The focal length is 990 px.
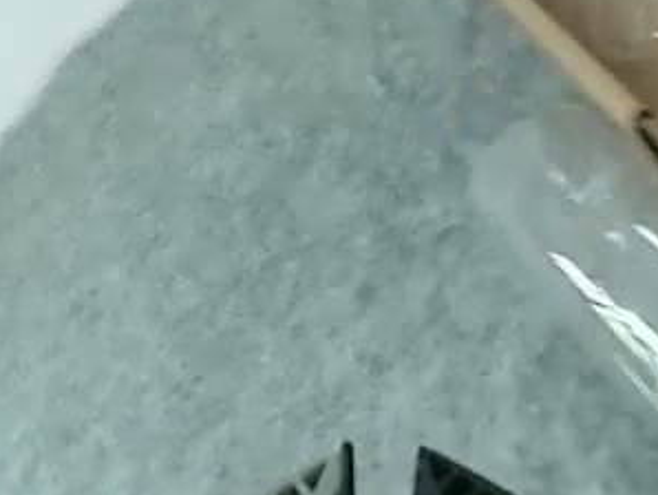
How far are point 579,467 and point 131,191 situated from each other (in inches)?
9.74

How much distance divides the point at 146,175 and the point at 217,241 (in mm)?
65

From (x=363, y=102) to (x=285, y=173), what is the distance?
39mm

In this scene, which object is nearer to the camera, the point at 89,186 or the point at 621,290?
the point at 621,290

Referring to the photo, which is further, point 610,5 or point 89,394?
point 89,394

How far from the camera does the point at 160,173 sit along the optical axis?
421 mm

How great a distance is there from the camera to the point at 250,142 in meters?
0.39

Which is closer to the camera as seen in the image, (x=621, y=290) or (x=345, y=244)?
(x=621, y=290)

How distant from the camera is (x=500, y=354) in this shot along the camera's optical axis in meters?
0.27

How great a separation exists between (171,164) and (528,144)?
8.18 inches

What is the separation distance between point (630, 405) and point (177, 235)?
8.18 inches

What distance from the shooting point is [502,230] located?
0.25 meters

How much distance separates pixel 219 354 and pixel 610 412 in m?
0.15

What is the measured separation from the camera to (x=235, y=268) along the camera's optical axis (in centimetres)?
36.4

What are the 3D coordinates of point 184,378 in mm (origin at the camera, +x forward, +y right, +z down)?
(357, -51, 47)

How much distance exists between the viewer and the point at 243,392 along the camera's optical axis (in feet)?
1.10

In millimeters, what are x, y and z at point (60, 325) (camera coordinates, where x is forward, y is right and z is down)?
(420, -109, 32)

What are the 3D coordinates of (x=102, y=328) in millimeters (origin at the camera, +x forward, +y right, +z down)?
(401, -88, 32)

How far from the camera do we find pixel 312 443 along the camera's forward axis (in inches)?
12.05

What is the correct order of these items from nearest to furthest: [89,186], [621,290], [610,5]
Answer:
1. [621,290]
2. [610,5]
3. [89,186]

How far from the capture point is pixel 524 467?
0.25m

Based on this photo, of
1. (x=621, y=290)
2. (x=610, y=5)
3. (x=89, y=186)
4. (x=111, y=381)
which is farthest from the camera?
(x=89, y=186)

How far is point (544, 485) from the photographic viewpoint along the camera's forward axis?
0.25 m
